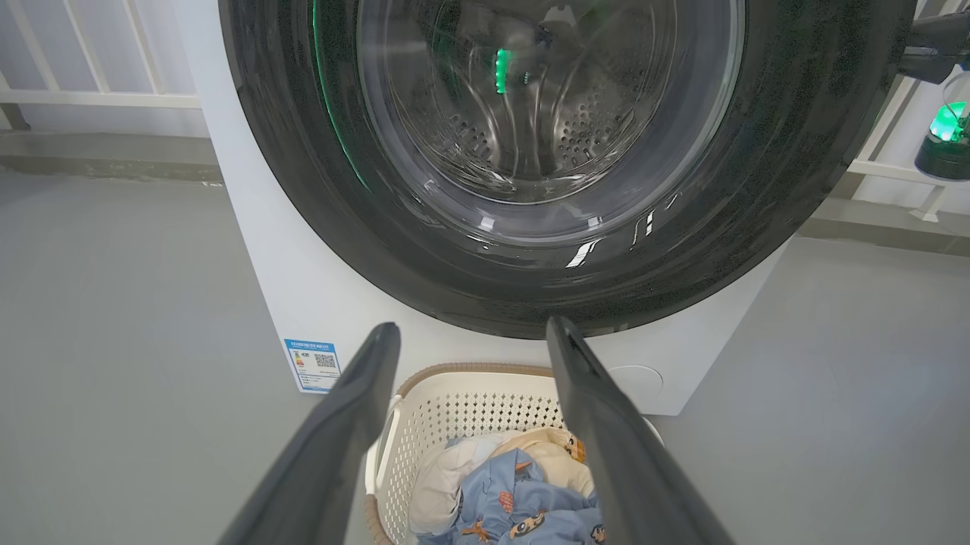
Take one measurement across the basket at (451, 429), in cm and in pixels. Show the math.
Real size ≈ 23.3 cm
Edge pixels: (367, 497), (531, 366)
Apparent size = sqrt((531 - 367)^2 + (497 - 366)^2) = 210 px
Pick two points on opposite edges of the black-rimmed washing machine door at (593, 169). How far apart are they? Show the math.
Real size ≈ 46.8 cm
Edge pixels: (271, 169), (845, 169)
Apparent size = 845 - 271 = 574 px
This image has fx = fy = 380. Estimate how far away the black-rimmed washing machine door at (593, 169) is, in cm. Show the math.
Depth = focal length * real size / apparent size = 380 * 46.8 / 574 = 31.0 cm
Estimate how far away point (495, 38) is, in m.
0.33
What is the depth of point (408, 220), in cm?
36.0
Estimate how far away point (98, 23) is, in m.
0.98
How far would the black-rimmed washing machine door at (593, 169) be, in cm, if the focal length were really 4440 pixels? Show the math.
Depth = focal length * real size / apparent size = 4440 * 46.8 / 574 = 362.0 cm
